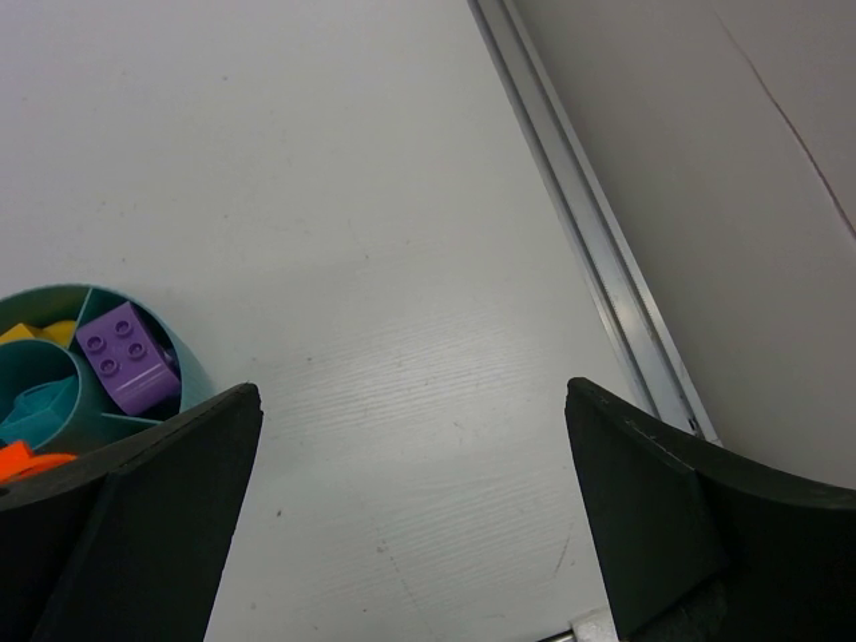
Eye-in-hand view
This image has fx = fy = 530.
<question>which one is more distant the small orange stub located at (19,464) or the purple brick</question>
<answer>purple brick</answer>
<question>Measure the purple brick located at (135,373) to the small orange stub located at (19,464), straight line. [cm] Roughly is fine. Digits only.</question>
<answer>7</answer>
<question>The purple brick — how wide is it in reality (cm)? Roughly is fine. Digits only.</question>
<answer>3</answer>
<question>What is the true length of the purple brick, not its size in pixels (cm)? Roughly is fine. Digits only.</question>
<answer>6</answer>
